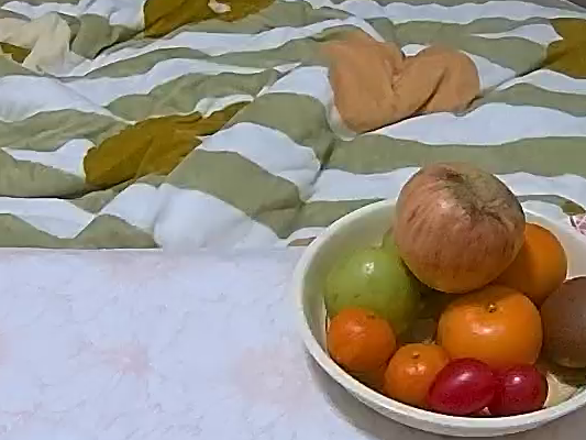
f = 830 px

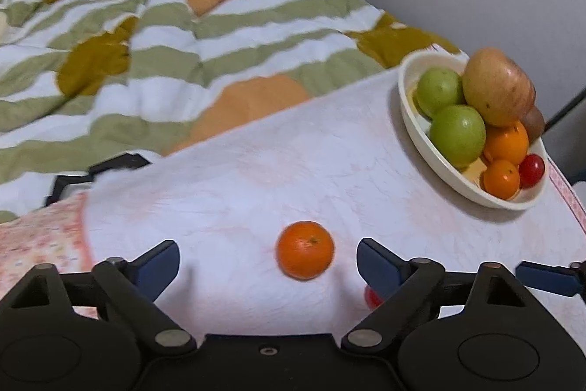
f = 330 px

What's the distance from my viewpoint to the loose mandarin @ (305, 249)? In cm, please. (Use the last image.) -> 18.7 centimeters.
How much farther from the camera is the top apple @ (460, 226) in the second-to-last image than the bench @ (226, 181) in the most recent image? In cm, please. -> 18.3 centimeters.
